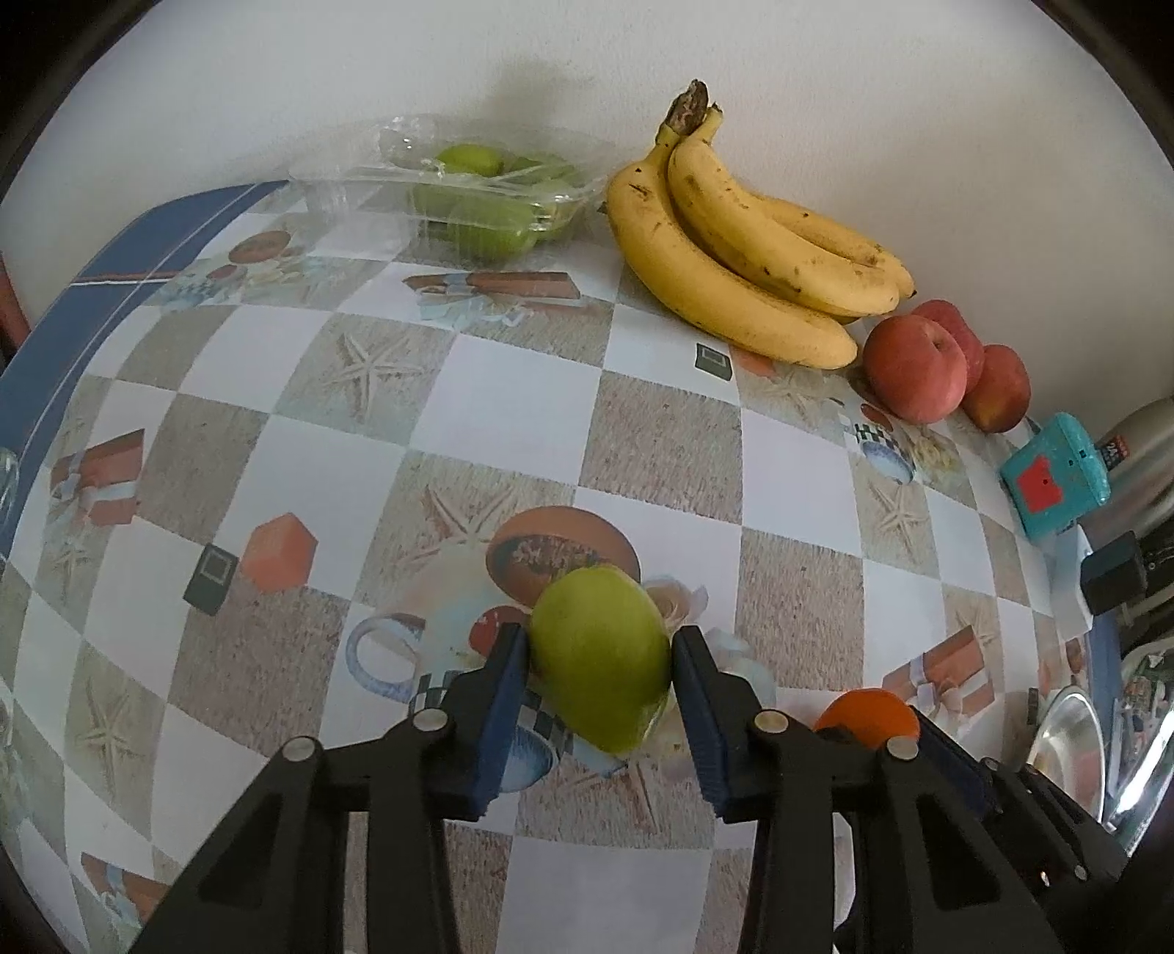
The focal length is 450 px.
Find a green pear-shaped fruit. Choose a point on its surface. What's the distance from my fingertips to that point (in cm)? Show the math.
Where the fingertips would meet: pixel (593, 634), depth ≈ 13.1 cm
Green pear-shaped fruit: pixel (596, 630), depth ≈ 10.9 cm
Ahead = object depth - fingertip depth = 10.9 - 13.1 = -2.2 cm
Right of the fingertips ≈ 0.1 cm
Down from the fingertips ≈ -0.7 cm
Straight-line distance = √(ahead² + right² + down²) = √((-2.2)² + 0.1² + (-0.7)²) = 2.3 cm
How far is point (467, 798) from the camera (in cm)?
6.3
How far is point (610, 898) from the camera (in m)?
0.11
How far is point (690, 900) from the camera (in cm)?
10.8
